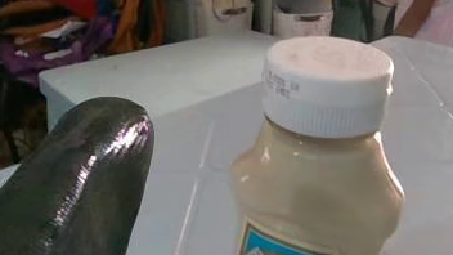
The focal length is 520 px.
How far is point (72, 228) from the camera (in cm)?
6.7
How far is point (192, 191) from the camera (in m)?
0.317
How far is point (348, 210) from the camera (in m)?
0.157
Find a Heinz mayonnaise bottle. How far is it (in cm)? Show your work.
Location: (313, 244)
Endpoints: (241, 220), (395, 228)
Span in the image = sqrt((395 - 241)^2 + (228 - 220)^2) = 154 px
True span ≈ 5.0 cm
Depth = focal length * true span / span in the image = 520 * 5.0 / 154 = 16.9 cm
